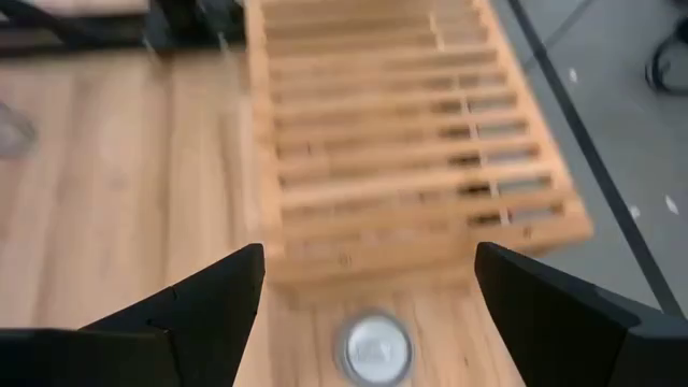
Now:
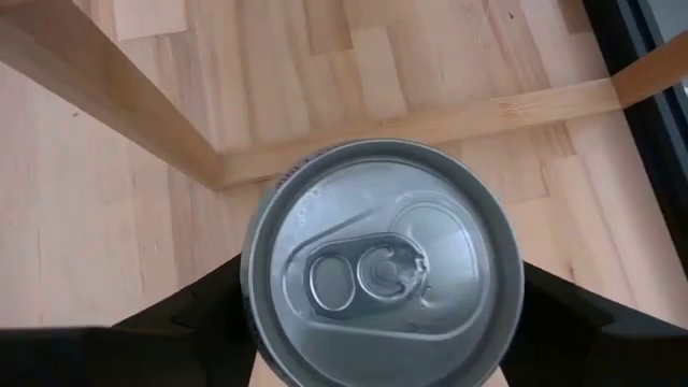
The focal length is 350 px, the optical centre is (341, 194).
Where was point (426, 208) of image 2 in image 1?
[381, 336]
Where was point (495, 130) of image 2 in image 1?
[431, 287]
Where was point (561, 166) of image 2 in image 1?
[465, 307]
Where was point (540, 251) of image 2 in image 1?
[452, 351]
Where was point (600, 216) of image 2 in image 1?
[484, 335]
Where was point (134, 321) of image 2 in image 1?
on the gripper
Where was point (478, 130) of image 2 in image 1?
[423, 286]
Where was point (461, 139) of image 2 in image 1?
[414, 290]
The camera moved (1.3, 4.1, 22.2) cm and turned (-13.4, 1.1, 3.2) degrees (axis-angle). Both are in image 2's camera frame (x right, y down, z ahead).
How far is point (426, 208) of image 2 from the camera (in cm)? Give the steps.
Same point in image 1: (381, 336)
Lens distortion: small
Without the rotation = (381, 336) rotated by (13.4, -1.1, -3.2) degrees = (377, 245)
Shift in x = 377 - 426 = -49 px
Pixels from centre = 377 - 341 = 36 px
Depth = (focal length × move right - pixels from centre × move ahead) / shift = (350 × 1.3 - 36 × 22.2) / (-49) = (455 - 799.2) / (-49) = -344.2 / (-49) = 7.0 cm
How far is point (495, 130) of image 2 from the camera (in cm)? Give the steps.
Same point in image 1: (431, 287)
Lens distortion: small
Without the rotation = (431, 287) rotated by (13.4, -1.1, -3.2) degrees = (424, 198)
Shift in x = 424 - 495 = -71 px
Pixels from centre = 424 - 341 = 83 px
Depth = (focal length × move right - pixels from centre × move ahead) / shift = (350 × 1.3 - 83 × 22.2) / (-71) = (455 - 1842.6) / (-71) = -1387.6 / (-71) = 19.5 cm
